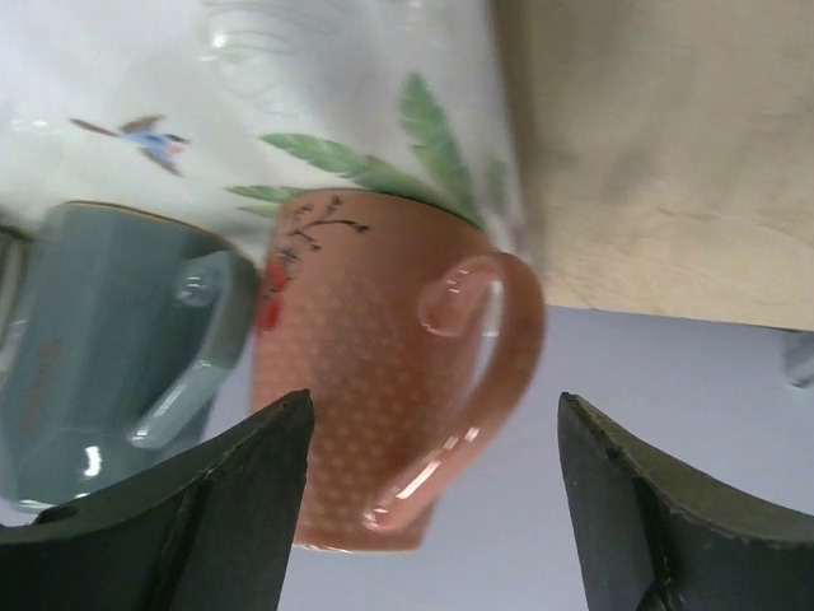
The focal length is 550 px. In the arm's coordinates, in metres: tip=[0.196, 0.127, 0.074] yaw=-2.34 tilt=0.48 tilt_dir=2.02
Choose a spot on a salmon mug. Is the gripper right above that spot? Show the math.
Salmon mug: at (383, 267)
Spot straight below the gripper: (436, 394)
Error right in the picture ≈ -0.020 m
Error up in the picture ≈ 0.012 m
Picture right, in the arm's axes = (cos(yaw), sin(yaw)) = (cos(-2.34), sin(-2.34)) = (-0.696, -0.718)
Picture up, in the arm's axes = (-sin(yaw), cos(yaw)) = (0.718, -0.696)
Move = error right · picture right + error up · picture up = -0.020 · (-0.696, -0.718) + 0.012 · (0.718, -0.696) = (0.023, 0.006) m
Target = tip + move = (0.196, 0.127) + (0.023, 0.006) = (0.219, 0.133) m
Length of the move = √(0.023² + 0.006²) = 0.024 m
Lined up (within 0.02 m)? 0.024 ≥ 0.02, so no
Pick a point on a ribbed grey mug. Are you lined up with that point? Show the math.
Ribbed grey mug: at (140, 287)
Spot straight below the gripper: (436, 394)
Error right in the picture ≈ -0.119 m
Error up in the picture ≈ -0.044 m (measured in the arm's xy plane; from this camera angle, the point appears above the landing spot)
Picture right, in the arm's axes = (cos(yaw), sin(yaw)) = (cos(-2.34), sin(-2.34)) = (-0.696, -0.718)
Picture up, in the arm's axes = (-sin(yaw), cos(yaw)) = (0.718, -0.696)
Move = error right · picture right + error up · picture up = -0.119 · (-0.696, -0.718) + (-0.044) · (0.718, -0.696) = (0.051, 0.116) m
Target = tip + move = (0.196, 0.127) + (0.051, 0.116) = (0.247, 0.243) m
Length of the move = √(0.051² + 0.116²) = 0.127 m
Lined up (within 0.02 m)? 0.127 ≥ 0.02, so no
